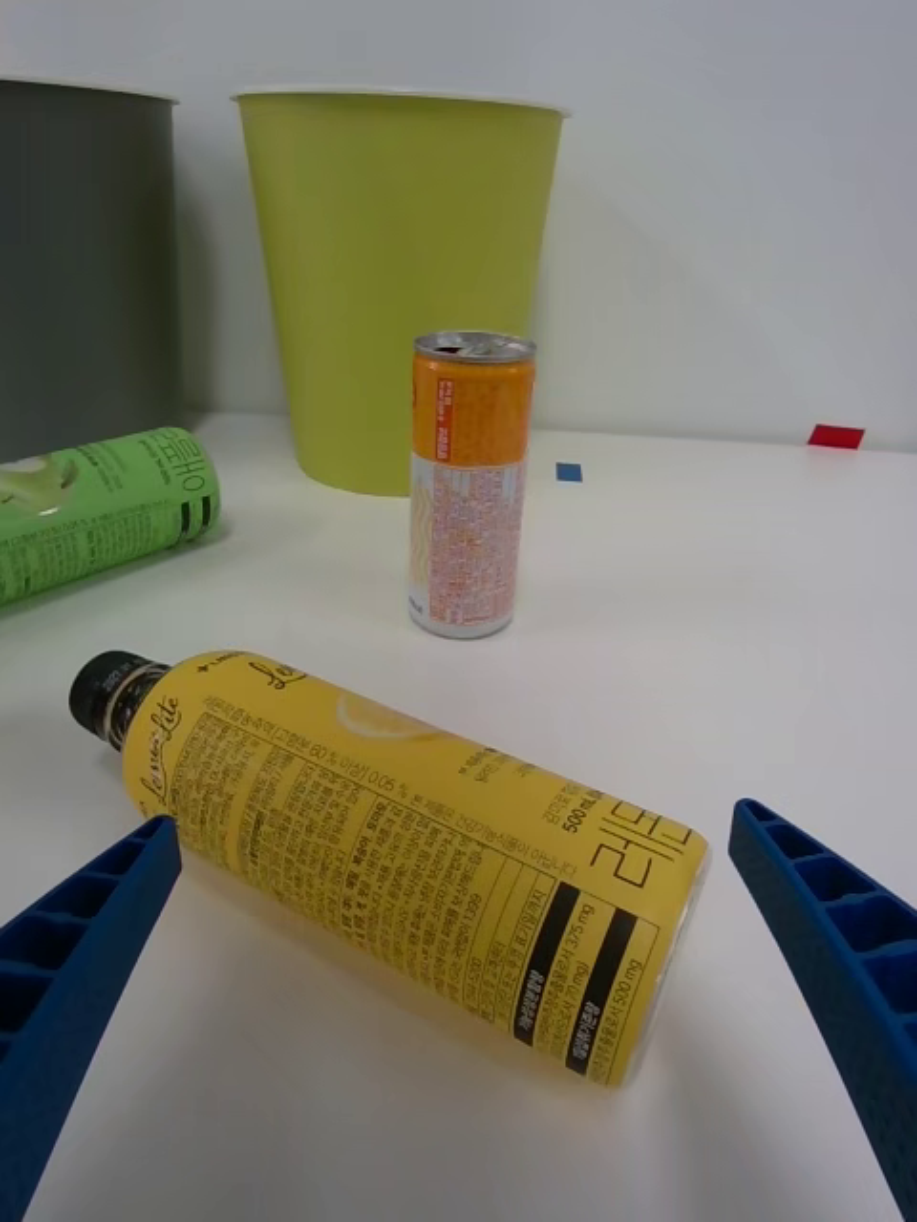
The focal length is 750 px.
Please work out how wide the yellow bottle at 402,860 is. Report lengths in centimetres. Around 5.9 centimetres, I'd say.
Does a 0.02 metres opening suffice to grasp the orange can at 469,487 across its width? No
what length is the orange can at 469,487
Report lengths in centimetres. About 13.8 centimetres, I think.
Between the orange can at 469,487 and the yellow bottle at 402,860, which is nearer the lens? Closer: the yellow bottle
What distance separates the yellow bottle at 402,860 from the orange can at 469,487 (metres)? 0.179 metres
